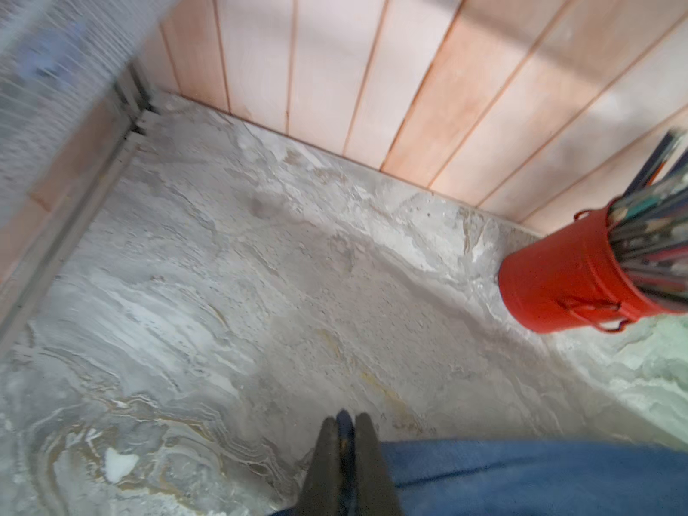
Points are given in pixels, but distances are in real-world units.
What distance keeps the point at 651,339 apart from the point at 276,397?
1.454ft

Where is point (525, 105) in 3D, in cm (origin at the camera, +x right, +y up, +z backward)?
(16.4, 12.8, -26.4)

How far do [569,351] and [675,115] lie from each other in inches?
8.70

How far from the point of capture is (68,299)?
8.94 inches

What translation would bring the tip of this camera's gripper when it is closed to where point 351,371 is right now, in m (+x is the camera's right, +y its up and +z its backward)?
(0.007, -0.041, -0.163)

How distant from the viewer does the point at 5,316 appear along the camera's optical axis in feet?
0.708

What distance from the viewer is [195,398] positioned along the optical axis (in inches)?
8.75

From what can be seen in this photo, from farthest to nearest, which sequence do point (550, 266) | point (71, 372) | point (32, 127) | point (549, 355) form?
point (549, 355), point (550, 266), point (71, 372), point (32, 127)

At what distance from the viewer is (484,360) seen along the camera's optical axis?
0.942ft

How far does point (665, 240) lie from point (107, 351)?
39.3cm

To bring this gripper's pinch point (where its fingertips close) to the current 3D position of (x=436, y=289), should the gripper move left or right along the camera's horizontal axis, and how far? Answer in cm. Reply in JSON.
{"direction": "right", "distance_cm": 9.8}

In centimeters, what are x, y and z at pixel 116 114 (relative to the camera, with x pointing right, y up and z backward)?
(-24.4, 14.4, -31.5)

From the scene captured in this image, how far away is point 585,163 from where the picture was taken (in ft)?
0.976

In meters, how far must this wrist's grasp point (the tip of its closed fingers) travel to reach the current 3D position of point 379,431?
0.176

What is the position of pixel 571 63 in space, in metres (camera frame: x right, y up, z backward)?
(0.179, 0.142, -0.231)

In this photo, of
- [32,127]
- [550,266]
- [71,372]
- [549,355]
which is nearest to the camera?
[32,127]

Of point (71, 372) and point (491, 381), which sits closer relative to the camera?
point (71, 372)

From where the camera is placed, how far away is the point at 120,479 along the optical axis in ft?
0.643

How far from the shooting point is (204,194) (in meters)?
0.281

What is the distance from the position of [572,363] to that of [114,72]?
44.2 cm

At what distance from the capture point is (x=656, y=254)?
18.6 cm

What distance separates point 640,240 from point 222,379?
318 millimetres

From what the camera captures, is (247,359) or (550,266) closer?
(247,359)

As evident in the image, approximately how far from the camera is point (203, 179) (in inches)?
11.26

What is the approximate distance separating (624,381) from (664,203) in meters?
0.236

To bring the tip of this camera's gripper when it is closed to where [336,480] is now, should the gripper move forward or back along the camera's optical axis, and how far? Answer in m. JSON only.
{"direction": "back", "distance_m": 0.027}
